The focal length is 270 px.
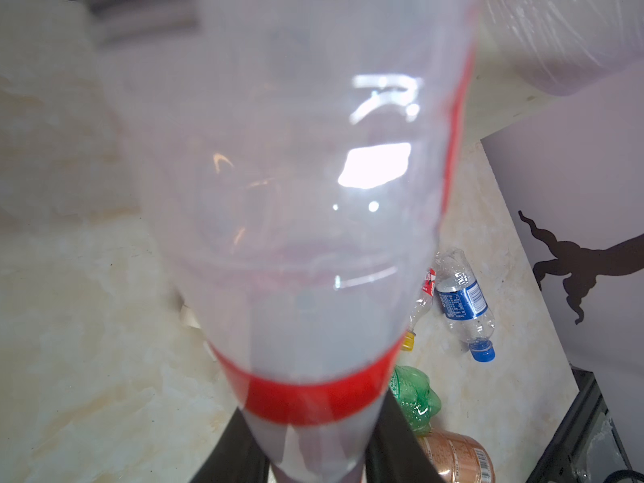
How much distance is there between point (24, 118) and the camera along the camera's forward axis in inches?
8.66

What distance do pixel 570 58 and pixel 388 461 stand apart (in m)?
0.252

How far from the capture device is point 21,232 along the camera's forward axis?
0.674 feet

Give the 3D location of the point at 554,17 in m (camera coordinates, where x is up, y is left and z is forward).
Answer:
(0.127, -0.141, 0.161)

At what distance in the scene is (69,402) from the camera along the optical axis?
0.661 feet

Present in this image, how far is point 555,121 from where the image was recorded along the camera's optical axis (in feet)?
1.838

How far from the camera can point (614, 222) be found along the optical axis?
1.746 feet

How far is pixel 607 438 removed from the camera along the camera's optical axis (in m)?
0.569

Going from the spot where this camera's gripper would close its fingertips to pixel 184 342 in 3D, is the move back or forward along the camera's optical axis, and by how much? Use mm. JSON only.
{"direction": "forward", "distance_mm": 150}

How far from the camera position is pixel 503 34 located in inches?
6.95

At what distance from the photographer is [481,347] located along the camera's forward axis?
40.8cm

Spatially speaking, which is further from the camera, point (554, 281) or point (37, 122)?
point (554, 281)

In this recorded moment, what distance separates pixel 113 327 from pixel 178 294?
53mm

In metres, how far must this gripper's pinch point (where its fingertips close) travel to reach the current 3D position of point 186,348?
0.197

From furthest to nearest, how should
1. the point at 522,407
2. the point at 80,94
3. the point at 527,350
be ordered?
the point at 527,350
the point at 522,407
the point at 80,94

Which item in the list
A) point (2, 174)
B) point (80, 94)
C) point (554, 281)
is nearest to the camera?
point (2, 174)

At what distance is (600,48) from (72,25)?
44.4cm

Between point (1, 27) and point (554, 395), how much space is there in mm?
897

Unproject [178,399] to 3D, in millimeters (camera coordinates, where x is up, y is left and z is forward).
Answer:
(-127, 125, 235)

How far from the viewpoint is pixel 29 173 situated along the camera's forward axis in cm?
21.5

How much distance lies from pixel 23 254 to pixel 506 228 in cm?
73.1

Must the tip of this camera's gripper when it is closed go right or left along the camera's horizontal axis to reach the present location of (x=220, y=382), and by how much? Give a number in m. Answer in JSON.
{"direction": "left", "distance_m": 0.091}

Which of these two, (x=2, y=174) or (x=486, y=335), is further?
(x=486, y=335)

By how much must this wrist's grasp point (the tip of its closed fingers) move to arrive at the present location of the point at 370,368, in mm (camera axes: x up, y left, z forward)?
(-39, -39, 105)

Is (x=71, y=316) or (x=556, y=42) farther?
(x=71, y=316)

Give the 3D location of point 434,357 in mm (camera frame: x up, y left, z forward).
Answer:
(-153, -160, 398)

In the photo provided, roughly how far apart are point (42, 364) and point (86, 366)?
27mm
